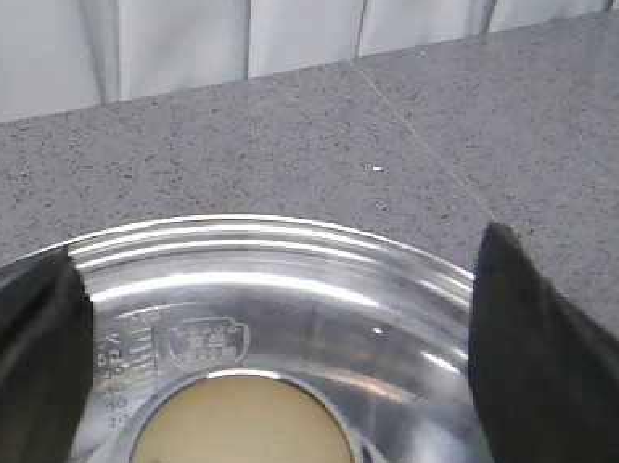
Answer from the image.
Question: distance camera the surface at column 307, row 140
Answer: Maybe 52 cm.

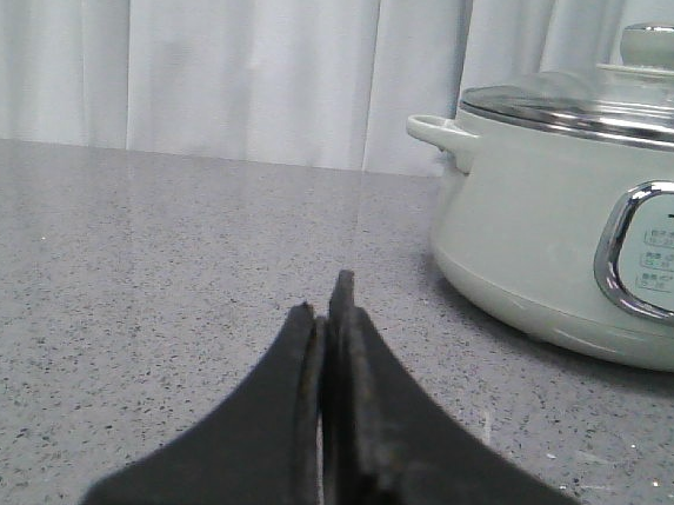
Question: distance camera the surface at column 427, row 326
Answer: Maybe 37 cm.

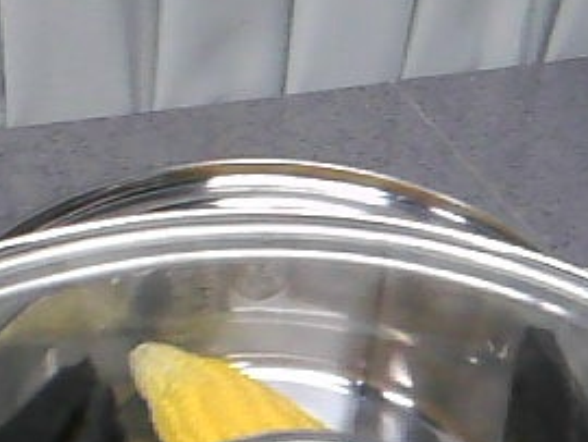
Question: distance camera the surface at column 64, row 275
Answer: Maybe 20 cm.

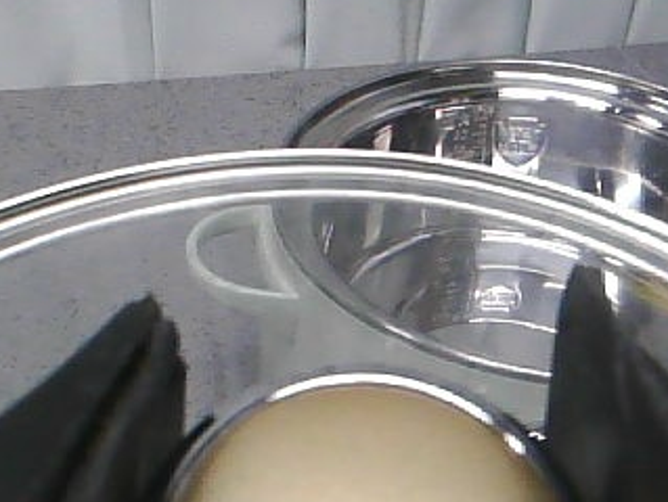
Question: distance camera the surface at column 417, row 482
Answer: Maybe 10 cm.

